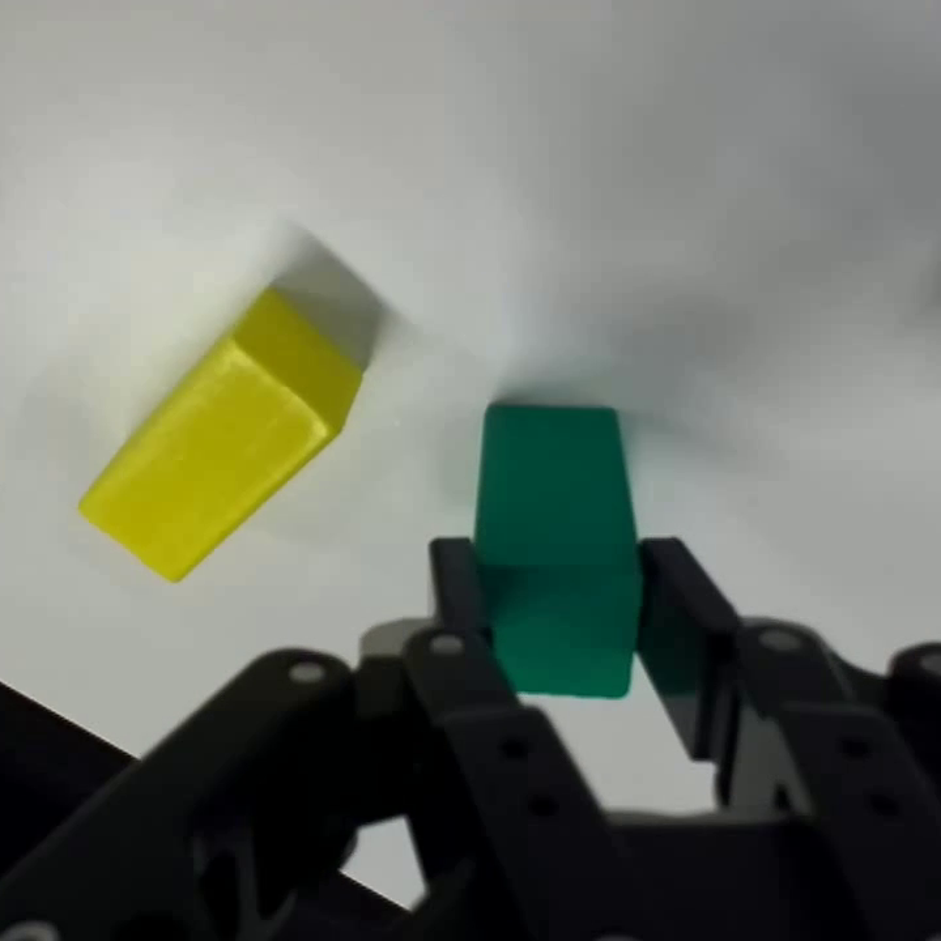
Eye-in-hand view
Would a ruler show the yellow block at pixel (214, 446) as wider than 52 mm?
no
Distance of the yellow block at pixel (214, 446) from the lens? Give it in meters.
Roughly 0.197 m from the viewpoint.
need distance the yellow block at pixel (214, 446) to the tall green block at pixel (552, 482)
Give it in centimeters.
roughly 6.9 cm
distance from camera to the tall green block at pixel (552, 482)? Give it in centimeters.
Depth: 18.5 cm.
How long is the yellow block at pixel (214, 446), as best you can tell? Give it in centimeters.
close to 6.4 cm
